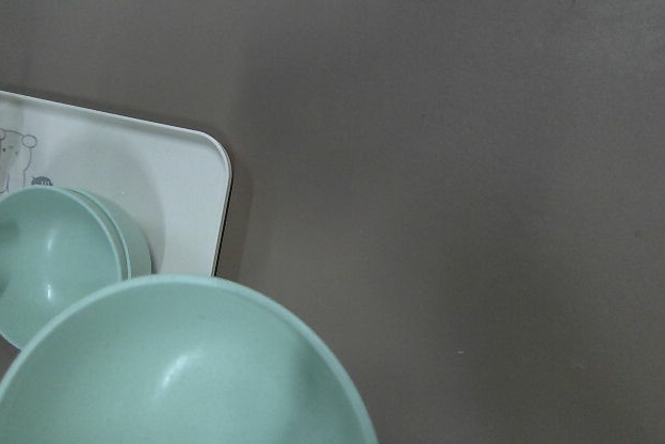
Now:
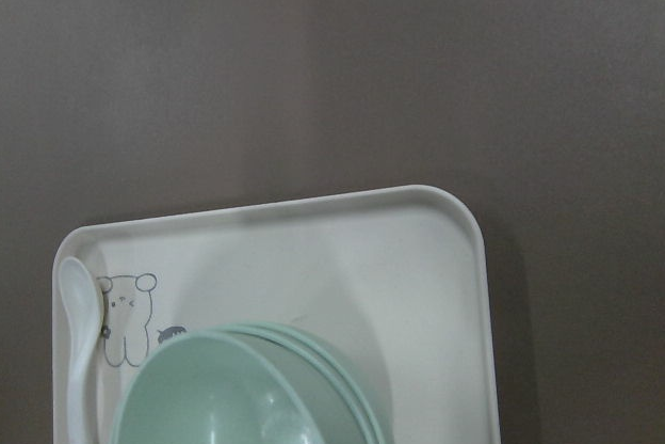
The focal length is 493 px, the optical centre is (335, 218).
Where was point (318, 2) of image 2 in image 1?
out of view
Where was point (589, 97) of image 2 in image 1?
[309, 111]
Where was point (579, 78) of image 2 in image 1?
[308, 97]
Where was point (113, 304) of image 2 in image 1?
[4, 149]
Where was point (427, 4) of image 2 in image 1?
[244, 13]
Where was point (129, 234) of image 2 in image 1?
[22, 103]
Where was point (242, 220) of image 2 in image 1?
[99, 119]
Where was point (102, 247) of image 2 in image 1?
[1, 106]
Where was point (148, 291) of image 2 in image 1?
[30, 148]
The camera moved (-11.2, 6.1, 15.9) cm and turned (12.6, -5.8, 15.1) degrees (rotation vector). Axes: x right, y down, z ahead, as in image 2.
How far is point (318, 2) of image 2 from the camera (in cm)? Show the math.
Match in image 1: out of view, so can't triangulate
Estimated depth ~ 29.8 cm
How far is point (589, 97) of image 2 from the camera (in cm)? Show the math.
Match in image 1: (309, 111)
Lens distortion: small
Corrected for the turn = (309, 111) rotated by (-12.6, 5.8, -15.1) degrees = (346, 224)
Disparity in x = 346 - 589 = -243 px
Pixels from centre = 346 - 335 = 11 px
Depth = (focal length * move right - pixels from centre * move ahead) / disparity = (493 * (-11.2) - 11 * 15.9) / (-243) = (-5521.6 - 174.9) / (-243) = -5696.5 / (-243) = 23.4 cm
